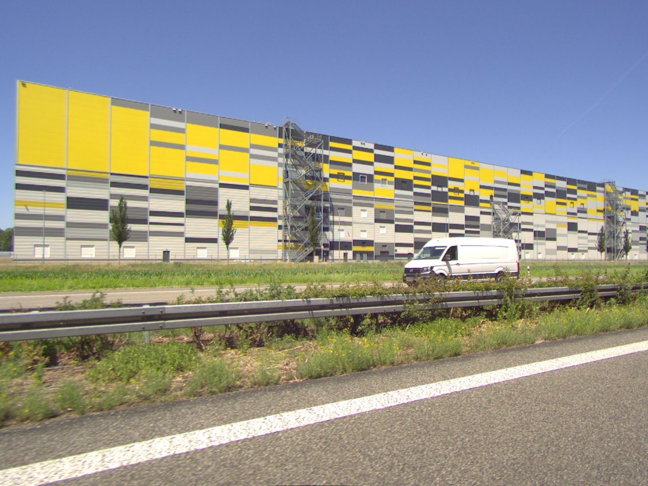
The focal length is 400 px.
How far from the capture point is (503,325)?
22.6 ft

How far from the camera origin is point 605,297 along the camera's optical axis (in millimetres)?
10324

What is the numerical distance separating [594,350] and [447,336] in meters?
2.25

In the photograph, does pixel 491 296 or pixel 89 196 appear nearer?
pixel 491 296

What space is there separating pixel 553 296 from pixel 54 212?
7431 cm

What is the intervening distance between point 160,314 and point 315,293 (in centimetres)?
247

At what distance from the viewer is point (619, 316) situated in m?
8.48

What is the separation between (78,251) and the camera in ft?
218

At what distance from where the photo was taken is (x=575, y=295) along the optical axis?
34.5ft

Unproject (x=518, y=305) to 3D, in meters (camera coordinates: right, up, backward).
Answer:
(4.38, -1.37, -9.07)

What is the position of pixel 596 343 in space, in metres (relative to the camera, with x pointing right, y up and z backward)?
(4.33, -1.54, -6.41)

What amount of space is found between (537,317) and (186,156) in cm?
7635

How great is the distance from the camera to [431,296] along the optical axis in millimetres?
7622

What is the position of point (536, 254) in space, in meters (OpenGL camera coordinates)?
(12.39, -0.65, -23.58)

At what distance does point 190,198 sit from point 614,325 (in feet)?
248

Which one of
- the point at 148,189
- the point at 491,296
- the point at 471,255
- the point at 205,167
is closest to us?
the point at 491,296

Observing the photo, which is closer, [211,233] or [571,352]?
[571,352]

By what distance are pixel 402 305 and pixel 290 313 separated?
7.45 feet

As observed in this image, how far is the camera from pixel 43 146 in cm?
6427

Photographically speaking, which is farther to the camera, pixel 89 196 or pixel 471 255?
pixel 89 196

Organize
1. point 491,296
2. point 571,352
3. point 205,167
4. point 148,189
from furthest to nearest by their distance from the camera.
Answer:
point 205,167
point 148,189
point 491,296
point 571,352

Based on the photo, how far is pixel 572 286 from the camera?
10.3 metres

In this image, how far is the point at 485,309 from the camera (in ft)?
29.2
